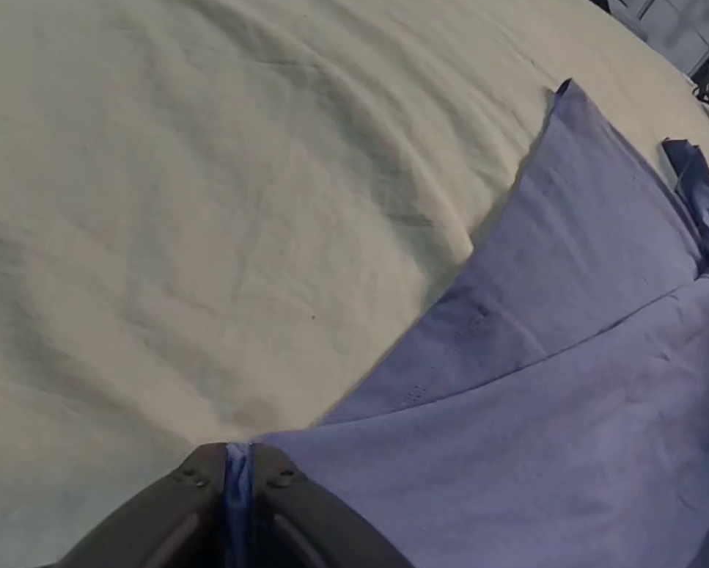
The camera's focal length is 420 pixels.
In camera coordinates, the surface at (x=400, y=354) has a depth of 16 centimeters.
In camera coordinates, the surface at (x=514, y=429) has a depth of 17 centimeters.
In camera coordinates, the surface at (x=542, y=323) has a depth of 20 centimeters.
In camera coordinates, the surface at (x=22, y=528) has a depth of 9 centimeters.
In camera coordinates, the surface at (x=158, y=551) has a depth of 6 centimeters.
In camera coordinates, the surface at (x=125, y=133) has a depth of 16 centimeters.
